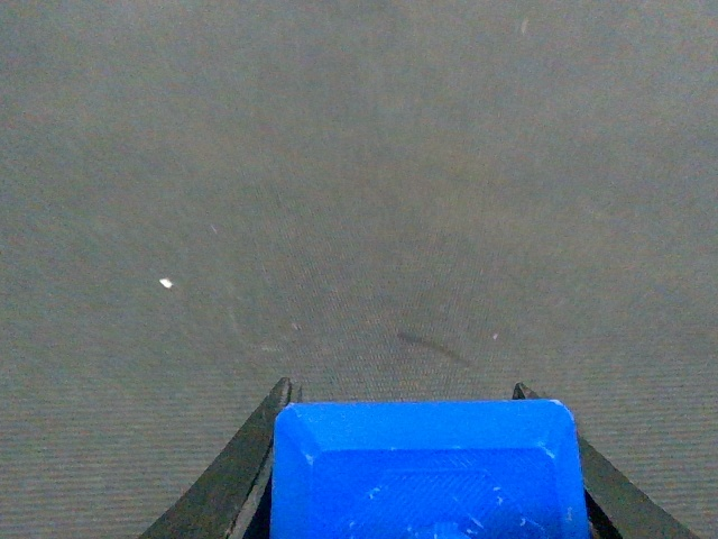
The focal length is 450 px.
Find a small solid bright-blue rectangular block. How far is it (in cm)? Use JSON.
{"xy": [367, 471], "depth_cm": 6.0}
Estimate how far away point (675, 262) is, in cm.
23.4
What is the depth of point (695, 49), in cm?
31.4
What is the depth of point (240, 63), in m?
0.284
